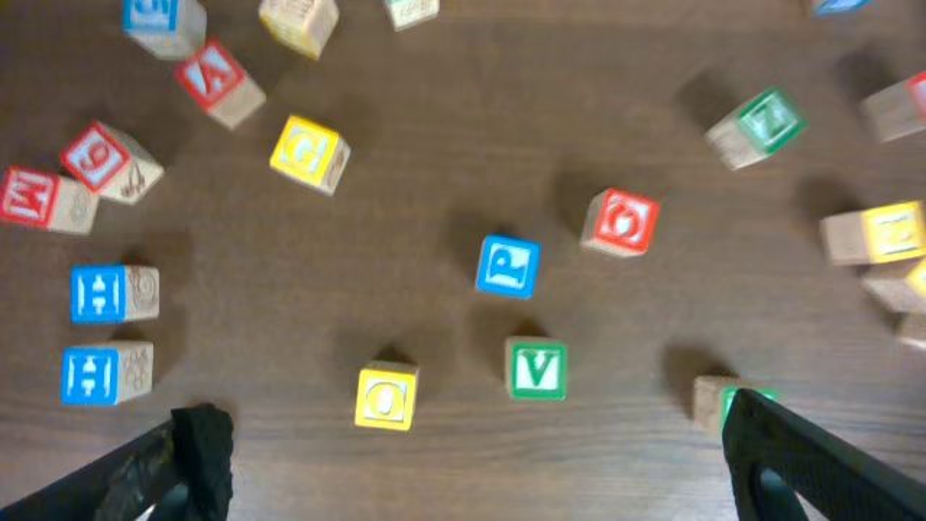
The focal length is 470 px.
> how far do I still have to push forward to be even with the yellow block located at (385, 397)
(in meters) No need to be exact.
Roughly 0.13 meters ahead of the tips.
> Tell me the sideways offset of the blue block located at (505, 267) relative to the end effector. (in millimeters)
Around 23 millimeters right.
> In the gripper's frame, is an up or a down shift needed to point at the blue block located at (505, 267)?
Go down.
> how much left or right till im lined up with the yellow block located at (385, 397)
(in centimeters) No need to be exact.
Best guess: 4 centimeters left.
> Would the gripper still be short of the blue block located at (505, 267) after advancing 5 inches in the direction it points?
Yes.
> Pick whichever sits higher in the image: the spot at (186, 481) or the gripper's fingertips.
The gripper's fingertips are higher in the image.
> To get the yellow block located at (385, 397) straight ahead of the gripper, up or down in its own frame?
Move down.
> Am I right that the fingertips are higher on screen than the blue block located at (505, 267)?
No.
